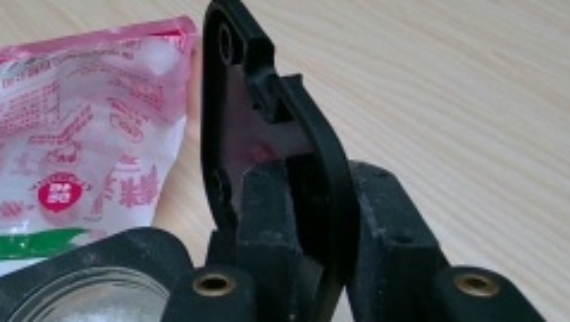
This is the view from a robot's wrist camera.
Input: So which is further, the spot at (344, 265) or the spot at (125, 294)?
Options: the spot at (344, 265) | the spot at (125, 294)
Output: the spot at (125, 294)
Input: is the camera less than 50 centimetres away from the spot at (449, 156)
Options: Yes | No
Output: Yes
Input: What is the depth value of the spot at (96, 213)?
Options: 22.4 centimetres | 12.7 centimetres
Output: 22.4 centimetres
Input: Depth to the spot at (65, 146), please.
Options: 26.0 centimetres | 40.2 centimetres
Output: 26.0 centimetres
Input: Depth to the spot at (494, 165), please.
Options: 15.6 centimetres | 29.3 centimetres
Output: 29.3 centimetres
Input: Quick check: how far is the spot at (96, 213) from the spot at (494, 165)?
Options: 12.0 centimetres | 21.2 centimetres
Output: 21.2 centimetres
